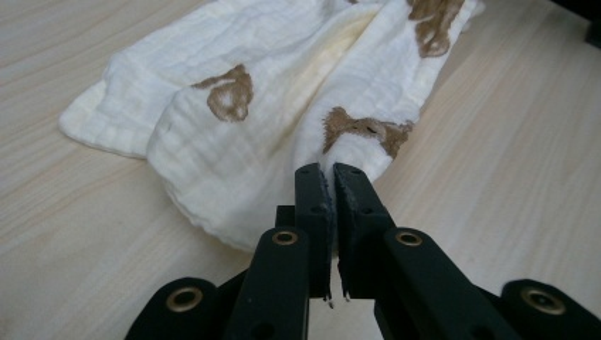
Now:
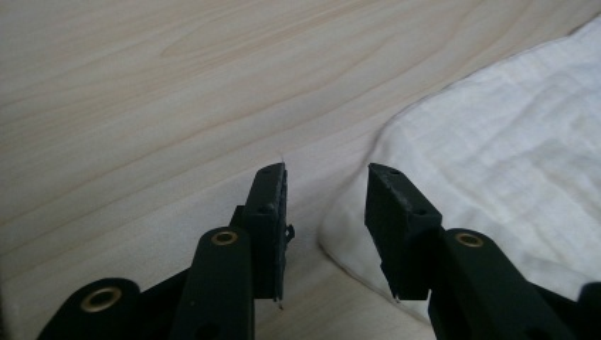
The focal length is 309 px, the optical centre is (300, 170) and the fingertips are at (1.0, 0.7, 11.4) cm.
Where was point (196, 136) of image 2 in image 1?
out of view
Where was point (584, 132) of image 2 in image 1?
[260, 37]
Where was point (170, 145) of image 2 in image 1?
out of view
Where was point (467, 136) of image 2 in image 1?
[178, 52]
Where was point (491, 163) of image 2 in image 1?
[193, 64]
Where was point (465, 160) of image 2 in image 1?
[174, 65]
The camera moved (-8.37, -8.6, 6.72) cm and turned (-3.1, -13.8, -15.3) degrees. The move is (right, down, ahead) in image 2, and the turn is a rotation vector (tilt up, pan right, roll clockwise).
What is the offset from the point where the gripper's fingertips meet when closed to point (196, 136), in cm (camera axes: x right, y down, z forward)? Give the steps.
Match in image 1: out of view, so can't triangulate
Estimated depth ≈ 13.5 cm
Right of the camera = (x − centre x) × depth / focal length = (196 − 300) × 13.5 / 309 = -4.5 cm
Down from the camera = (y − centre y) × depth / focal length = (136 − 170) × 13.5 / 309 = -1.5 cm
From the fingertips = (right, down, depth) − fingertips = (-4.5, -1.5, 13.5) − (1.0, 0.7, 11.4) = (-5.5, -2.2, 2.1) cm
Is that point where the fingertips would close? no
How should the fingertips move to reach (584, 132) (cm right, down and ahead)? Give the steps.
Match in image 1: (260, 37)
Lens distortion: small
Corrected for the turn = (260, 37) rotated by (3.1, 13.8, 15.3) degrees = (374, 19)
Shift in x = 374 − 584 = -210 px
Pixels from centre = 374 − 300 = 74 px
Depth = (focal length × move right − pixels from centre × move ahead) / shift = (309 × (-8.37) − 74 × 6.72) / (-210) = (-2586.33 − 497.28) / (-210) = -3083.61 / (-210) = 14.7 cm
Right of the camera ≈ 13.7 cm
Down from the camera ≈ -1.8 cm
From the fingertips = (right, down, depth) − fingertips = (13.7, -1.8, 14.7) − (1.0, 0.7, 11.4) = (12.7, -2.5, 3.3) cm
Is that point where the fingertips would close? no
